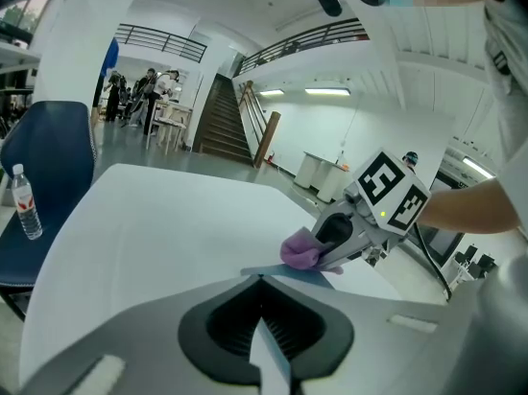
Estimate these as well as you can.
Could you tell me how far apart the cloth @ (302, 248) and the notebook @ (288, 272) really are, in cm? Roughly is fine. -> ~5 centimeters
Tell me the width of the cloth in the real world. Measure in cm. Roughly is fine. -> Close to 6 centimeters.
